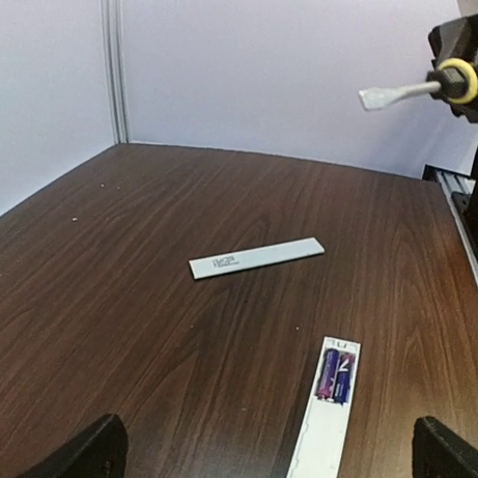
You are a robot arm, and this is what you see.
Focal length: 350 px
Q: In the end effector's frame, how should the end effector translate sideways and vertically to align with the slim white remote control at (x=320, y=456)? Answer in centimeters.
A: 3.2 centimeters right, 10.0 centimeters down
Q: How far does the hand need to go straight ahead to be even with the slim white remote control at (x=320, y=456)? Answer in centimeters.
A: 5.9 centimeters
